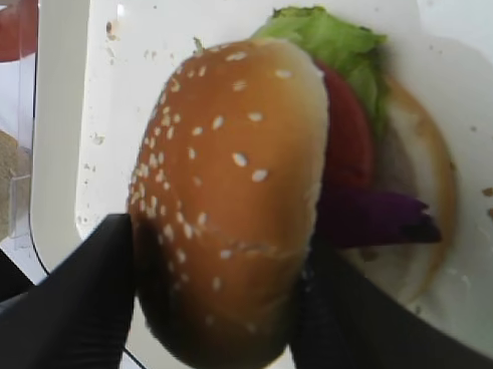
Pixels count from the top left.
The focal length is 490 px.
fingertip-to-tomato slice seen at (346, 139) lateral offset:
right by 3.8 cm
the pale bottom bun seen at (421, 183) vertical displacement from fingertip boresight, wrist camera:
up by 0.7 cm
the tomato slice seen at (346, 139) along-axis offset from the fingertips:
2.2 cm
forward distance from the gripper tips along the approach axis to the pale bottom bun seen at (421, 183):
2.1 cm
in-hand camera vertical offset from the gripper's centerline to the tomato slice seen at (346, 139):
up by 2.0 cm
